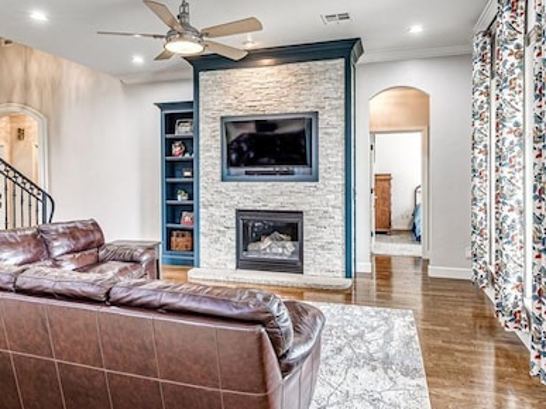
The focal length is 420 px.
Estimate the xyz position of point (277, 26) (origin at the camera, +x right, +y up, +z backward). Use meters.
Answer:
(0.04, 1.98, -4.49)

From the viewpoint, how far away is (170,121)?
6432mm

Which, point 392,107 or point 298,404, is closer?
point 298,404

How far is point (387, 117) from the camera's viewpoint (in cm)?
713

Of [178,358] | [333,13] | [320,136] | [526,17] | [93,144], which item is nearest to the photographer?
[178,358]

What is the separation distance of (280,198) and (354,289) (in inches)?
57.1

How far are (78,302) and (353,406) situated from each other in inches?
66.6

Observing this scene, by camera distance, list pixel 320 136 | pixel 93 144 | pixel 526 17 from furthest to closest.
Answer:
pixel 93 144, pixel 320 136, pixel 526 17

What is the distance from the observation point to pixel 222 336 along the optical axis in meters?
1.65

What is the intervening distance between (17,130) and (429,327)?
8906 mm

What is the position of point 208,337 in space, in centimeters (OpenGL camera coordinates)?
(-26, -53, -167)

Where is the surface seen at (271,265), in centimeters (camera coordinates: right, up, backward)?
(-3, -79, -551)

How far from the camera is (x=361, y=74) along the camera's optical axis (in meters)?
5.79

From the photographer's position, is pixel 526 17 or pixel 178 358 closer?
pixel 178 358

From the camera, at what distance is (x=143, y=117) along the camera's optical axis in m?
6.75

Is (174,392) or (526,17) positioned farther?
(526,17)

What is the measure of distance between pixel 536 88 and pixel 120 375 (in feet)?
9.40

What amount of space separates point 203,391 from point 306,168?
12.5 feet

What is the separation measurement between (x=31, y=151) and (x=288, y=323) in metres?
8.83

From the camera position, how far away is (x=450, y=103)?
544 cm

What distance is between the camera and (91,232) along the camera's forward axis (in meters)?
4.74

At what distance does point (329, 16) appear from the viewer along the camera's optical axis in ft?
14.0

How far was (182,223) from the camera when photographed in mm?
6520
